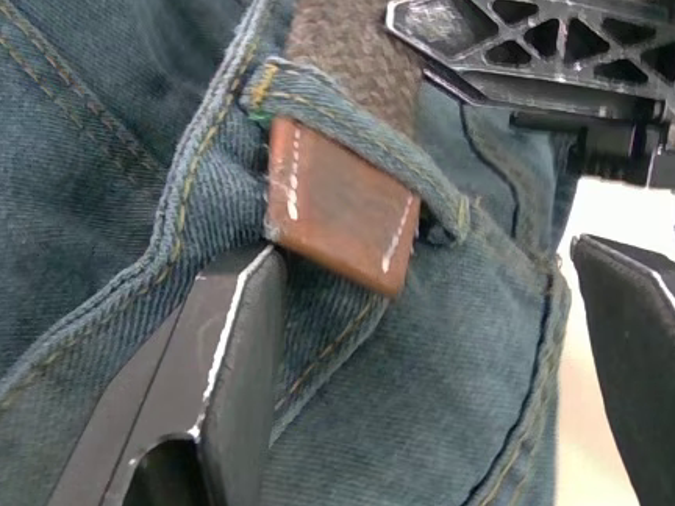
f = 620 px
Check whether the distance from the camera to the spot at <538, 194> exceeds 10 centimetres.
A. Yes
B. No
A
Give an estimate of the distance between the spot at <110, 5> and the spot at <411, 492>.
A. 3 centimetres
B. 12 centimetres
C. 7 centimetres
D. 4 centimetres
B
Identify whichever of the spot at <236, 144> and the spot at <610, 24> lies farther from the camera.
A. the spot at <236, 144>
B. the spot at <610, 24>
B
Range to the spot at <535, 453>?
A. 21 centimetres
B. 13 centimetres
B
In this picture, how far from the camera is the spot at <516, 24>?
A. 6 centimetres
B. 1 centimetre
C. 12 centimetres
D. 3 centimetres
C
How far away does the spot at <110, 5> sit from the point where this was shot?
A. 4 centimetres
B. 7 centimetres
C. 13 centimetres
C
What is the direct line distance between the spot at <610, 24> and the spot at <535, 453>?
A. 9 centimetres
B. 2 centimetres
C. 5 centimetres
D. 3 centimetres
A
